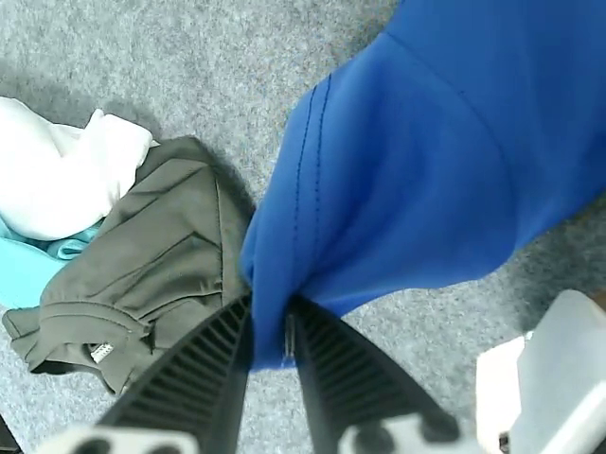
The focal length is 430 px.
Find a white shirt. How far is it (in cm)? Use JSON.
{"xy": [57, 181], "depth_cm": 24.1}
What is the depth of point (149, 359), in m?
0.24
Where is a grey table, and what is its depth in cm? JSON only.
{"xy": [189, 57], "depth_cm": 23.9}
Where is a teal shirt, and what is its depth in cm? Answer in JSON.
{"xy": [29, 274], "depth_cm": 24.6}
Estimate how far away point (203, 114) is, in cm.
24.4
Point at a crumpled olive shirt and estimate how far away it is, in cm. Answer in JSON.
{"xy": [143, 274], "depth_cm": 22.8}
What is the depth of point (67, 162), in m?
0.24
